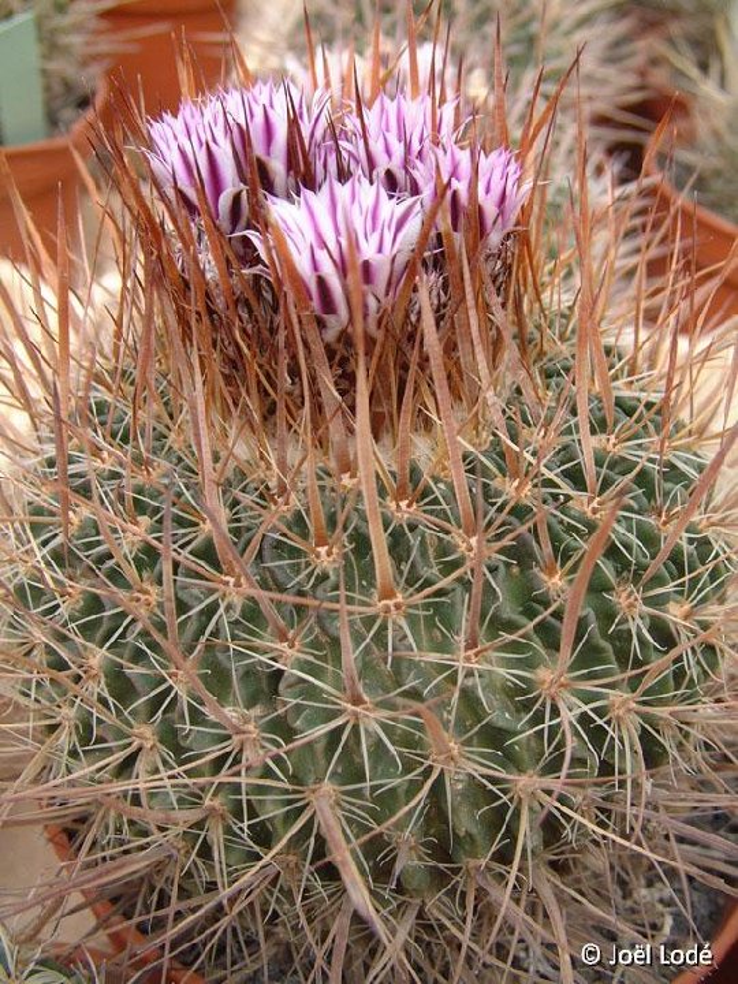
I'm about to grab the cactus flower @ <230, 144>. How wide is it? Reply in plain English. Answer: 0.024 m, roughly.
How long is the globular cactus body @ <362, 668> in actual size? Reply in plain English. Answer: Approximately 0.086 m.
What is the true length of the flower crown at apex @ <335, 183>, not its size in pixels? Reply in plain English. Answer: Roughly 0.050 m.
